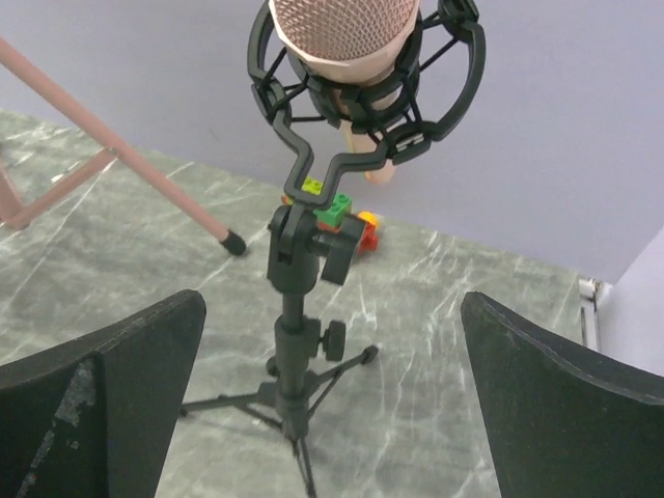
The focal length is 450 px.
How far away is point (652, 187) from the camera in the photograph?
15.90 inches

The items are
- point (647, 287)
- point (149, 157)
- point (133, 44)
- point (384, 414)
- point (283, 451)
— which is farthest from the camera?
point (149, 157)

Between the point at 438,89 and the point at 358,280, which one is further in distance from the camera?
the point at 358,280

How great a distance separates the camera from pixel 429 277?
47.3 cm

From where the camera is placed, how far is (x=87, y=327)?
40.5 cm

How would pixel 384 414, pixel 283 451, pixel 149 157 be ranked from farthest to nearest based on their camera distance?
1. pixel 149 157
2. pixel 384 414
3. pixel 283 451

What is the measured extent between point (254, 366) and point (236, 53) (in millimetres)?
306

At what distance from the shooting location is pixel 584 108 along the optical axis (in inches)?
14.88

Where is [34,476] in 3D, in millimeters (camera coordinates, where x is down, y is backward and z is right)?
(37, -75, -49)

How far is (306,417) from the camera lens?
11.21 inches

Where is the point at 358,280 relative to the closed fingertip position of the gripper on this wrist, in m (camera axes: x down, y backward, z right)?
(0.014, -0.313, 0.028)

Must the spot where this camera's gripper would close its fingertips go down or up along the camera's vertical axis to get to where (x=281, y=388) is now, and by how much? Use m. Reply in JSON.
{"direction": "down", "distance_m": 0.067}

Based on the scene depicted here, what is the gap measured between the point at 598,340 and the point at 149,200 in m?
0.510

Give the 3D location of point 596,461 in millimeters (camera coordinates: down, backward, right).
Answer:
(32, -67, 40)

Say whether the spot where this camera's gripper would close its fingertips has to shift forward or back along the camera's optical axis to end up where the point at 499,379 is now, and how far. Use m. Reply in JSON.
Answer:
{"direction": "back", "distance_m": 0.038}

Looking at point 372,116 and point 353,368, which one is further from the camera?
point 353,368

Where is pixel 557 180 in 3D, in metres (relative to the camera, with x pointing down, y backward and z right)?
(-0.068, -0.432, 0.221)

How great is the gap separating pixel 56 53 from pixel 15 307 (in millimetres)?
303

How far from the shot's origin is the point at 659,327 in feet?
1.263

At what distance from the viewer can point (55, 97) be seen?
1.092 ft

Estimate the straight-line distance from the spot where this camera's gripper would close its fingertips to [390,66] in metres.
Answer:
0.086

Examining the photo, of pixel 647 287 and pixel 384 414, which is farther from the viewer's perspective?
pixel 647 287

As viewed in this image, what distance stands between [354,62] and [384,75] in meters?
0.019

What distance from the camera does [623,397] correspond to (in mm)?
61

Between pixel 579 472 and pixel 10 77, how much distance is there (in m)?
0.718

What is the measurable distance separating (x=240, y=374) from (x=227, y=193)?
233 mm

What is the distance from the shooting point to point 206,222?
438mm
